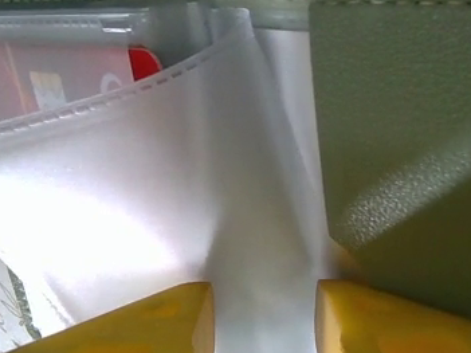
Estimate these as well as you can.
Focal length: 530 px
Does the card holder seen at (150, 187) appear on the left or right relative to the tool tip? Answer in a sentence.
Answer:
To bring the tool in line with the card holder seen at (150, 187), nudge it left.
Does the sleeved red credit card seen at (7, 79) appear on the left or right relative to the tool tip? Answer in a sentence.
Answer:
To bring the tool in line with the sleeved red credit card seen at (7, 79), nudge it left.
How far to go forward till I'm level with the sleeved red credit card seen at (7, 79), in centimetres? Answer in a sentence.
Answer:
Projected onto the approach axis, the distance from the fingertips to the sleeved red credit card seen at (7, 79) comes to 2.6 cm.
